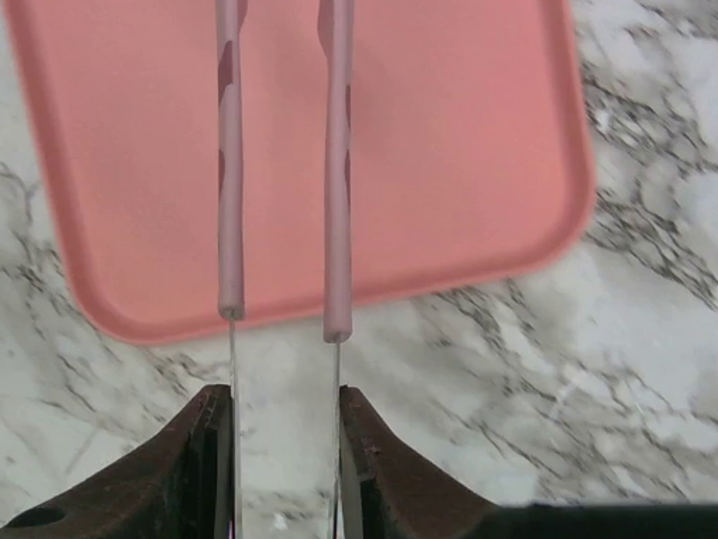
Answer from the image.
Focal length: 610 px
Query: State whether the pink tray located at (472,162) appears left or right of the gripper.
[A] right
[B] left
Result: [A] right
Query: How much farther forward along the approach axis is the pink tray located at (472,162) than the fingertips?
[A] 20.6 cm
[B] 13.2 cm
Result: [B] 13.2 cm
